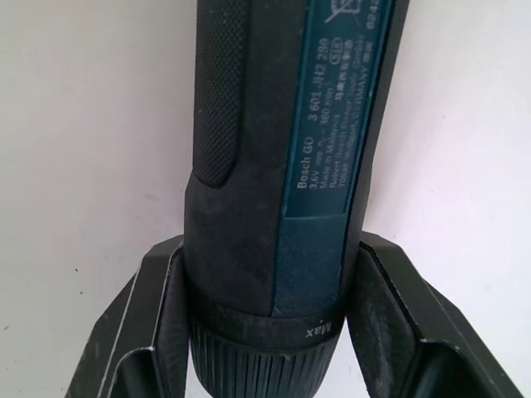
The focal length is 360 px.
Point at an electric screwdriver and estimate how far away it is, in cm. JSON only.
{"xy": [295, 73], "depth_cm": 5.6}
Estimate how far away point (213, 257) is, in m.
0.072
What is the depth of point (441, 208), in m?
0.108
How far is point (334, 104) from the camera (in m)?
0.059
